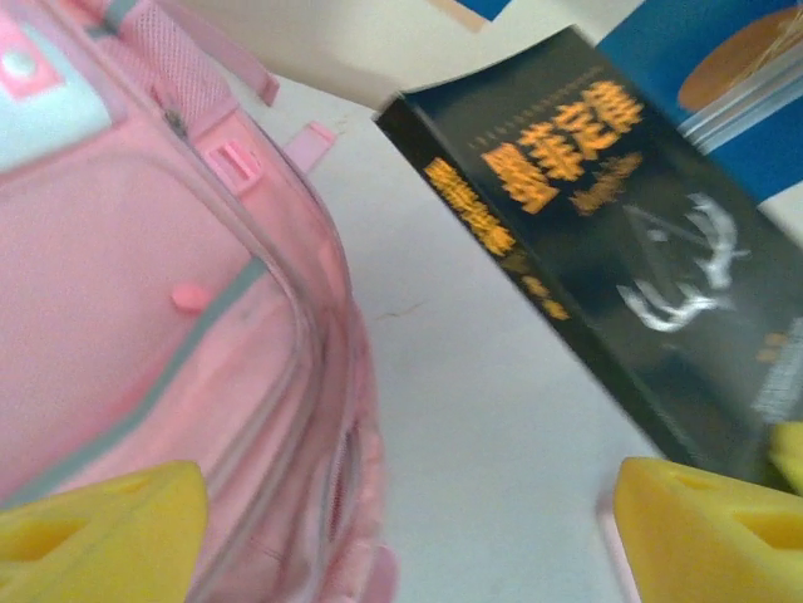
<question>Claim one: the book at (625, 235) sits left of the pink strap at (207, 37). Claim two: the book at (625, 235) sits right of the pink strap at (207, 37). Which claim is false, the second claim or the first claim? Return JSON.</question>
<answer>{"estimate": "the first claim"}</answer>
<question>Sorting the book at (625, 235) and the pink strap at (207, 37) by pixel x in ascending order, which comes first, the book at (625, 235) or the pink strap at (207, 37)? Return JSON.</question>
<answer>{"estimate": "the pink strap"}</answer>
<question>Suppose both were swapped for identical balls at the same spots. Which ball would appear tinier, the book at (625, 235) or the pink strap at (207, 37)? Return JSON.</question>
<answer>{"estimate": "the pink strap"}</answer>
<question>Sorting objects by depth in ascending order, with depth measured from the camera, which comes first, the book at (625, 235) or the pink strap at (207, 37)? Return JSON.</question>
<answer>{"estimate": "the book"}</answer>
